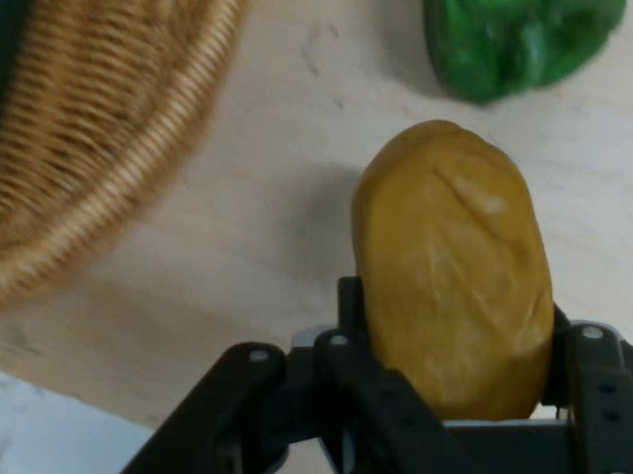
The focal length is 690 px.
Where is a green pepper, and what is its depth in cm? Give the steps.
Pixel: (525, 16)
Edges: (425, 31), (612, 31)
Size in pixels = 612 - 425 = 187 px
Real size ≈ 6.4 cm
Distance from the camera = focal length * real size / size in pixels = 690 * 6.4 / 187 = 23.6 cm
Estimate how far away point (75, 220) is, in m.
0.19
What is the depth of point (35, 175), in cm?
25.9
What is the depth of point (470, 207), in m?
0.16
